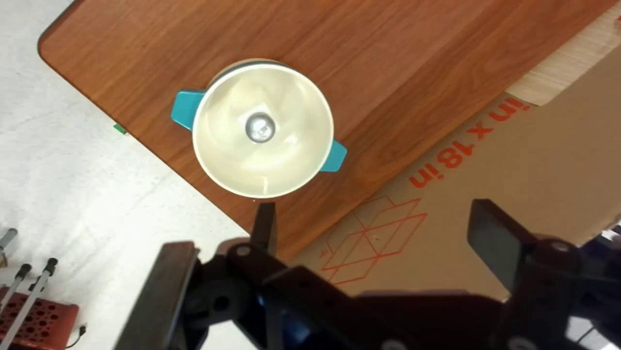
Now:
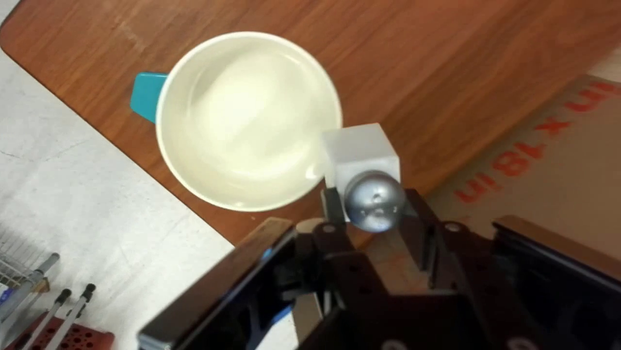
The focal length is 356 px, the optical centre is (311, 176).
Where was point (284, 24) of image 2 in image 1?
[285, 48]
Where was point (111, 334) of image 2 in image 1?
[76, 306]
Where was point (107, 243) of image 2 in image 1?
[69, 218]
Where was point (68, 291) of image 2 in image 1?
[28, 266]
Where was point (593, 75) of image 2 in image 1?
[509, 93]
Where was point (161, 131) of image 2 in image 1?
[196, 137]
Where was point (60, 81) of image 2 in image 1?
[95, 88]
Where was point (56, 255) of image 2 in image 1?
[14, 231]
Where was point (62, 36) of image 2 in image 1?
[99, 50]
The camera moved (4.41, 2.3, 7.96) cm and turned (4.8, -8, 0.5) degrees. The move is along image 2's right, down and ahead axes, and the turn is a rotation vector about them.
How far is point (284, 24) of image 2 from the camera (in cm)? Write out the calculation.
In image 1: (285, 48)
Lens distortion: small
Corrected for the turn = (285, 48) rotated by (-4.8, 8, -0.5) degrees = (334, 81)
Disparity in y = 81 - 24 = 57 px
Pixels from centre = 81 - 176 = -95 px
Depth = (focal length * move down - pixels from centre * move ahead) / disparity = (356 * 2.3 - (-95) * 7.96) / 57 = (818.8 - (-756.2)) / 57 = 1575 / 57 = 27.6 cm
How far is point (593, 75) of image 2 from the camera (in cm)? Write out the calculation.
In image 1: (509, 93)
Lens distortion: small
Corrected for the turn = (509, 93) rotated by (-4.8, 8, -0.5) degrees = (575, 116)
Disparity in y = 116 - 75 = 41 px
Pixels from centre = 116 - 176 = -60 px
Depth = (focal length * move down - pixels from centre * move ahead) / disparity = (356 * 2.3 - (-60) * 7.96) / 41 = (818.8 - (-477.6)) / 41 = 1296.4 / 41 = 31.6 cm
